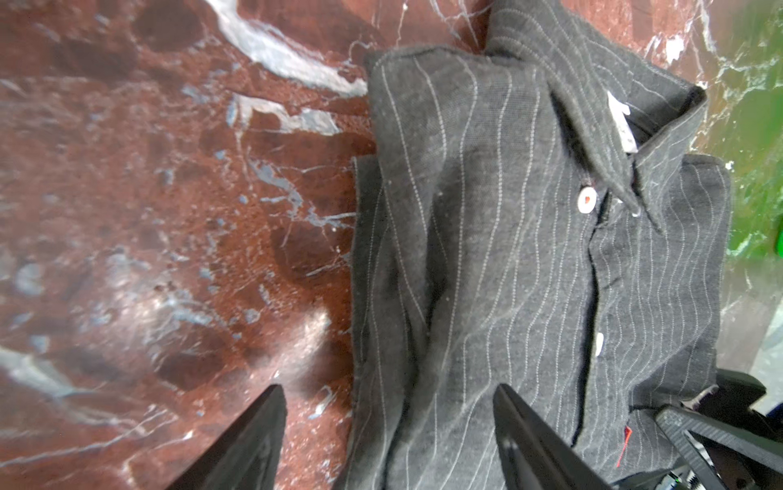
Question: In the wrist camera image, does the gripper need to move up or down to point straight at the cloth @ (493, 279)?
Answer: Up

Question: How much does the wrist need to advance for the fingertips to be even with the cloth?
Answer: Around 0.030 m

Question: What's the left-right separation from the fingertips to the cloth?
Answer: Right: 0.042 m

